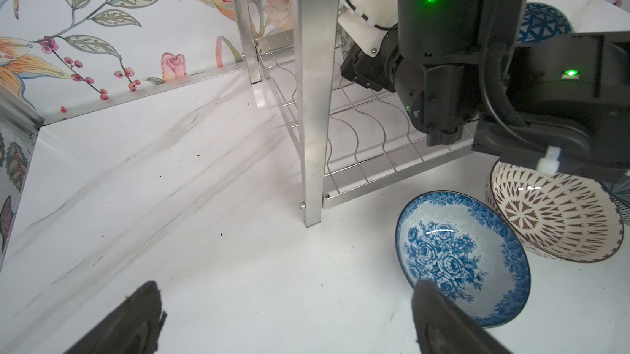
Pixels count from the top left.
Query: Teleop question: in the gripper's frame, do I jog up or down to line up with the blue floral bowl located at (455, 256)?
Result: Down
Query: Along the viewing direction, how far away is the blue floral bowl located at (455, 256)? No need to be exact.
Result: Roughly 11 inches
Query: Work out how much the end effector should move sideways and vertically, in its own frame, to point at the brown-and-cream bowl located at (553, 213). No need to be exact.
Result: Right by 12 inches, down by 4 inches
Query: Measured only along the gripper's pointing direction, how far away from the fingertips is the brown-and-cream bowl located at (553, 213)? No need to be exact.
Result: Roughly 7 inches
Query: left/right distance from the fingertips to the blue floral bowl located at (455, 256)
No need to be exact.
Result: Right by 8 inches
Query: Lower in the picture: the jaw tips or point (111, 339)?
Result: Point (111, 339)
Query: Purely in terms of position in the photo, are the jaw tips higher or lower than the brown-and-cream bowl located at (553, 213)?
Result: Lower
